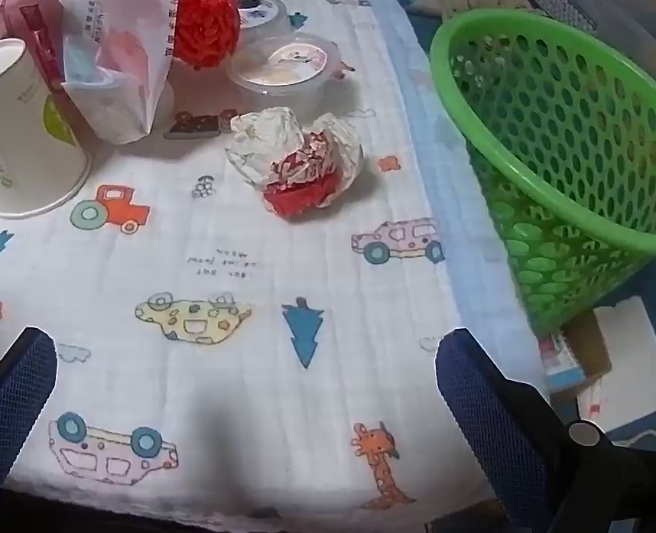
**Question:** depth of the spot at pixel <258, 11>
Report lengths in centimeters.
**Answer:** Approximately 34.1 cm

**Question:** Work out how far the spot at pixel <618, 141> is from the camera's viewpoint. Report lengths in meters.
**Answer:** Approximately 0.403 m

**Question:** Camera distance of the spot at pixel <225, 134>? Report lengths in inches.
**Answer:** Approximately 10.7 in

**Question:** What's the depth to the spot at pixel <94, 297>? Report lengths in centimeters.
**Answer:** Approximately 20.1 cm

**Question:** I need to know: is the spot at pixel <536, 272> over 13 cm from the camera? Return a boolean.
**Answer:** True

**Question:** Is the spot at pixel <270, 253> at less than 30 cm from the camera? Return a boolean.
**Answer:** True

